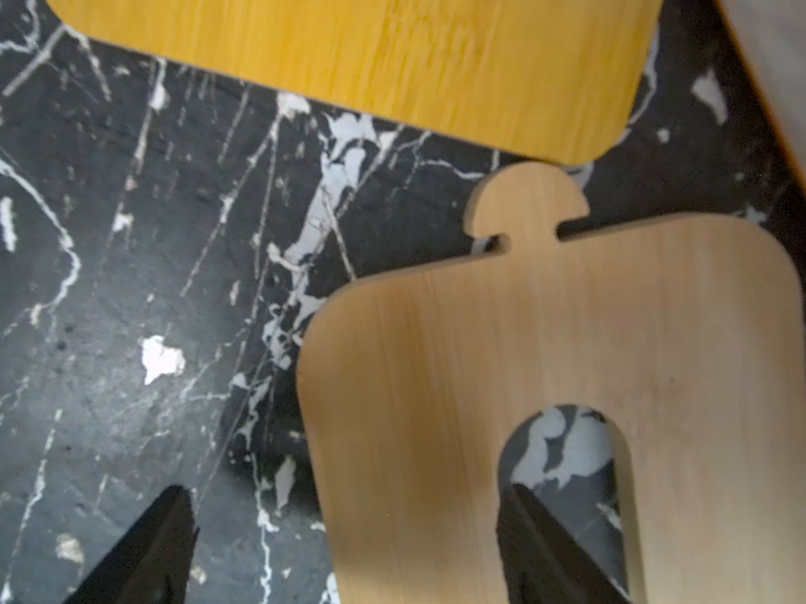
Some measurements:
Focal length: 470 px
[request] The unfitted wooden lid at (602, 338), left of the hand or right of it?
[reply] Right!
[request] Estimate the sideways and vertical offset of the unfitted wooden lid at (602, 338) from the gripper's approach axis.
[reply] Right 5.4 centimeters, up 2.6 centimeters.
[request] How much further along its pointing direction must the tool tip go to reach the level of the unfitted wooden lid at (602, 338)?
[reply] Approximately 1.9 centimeters.
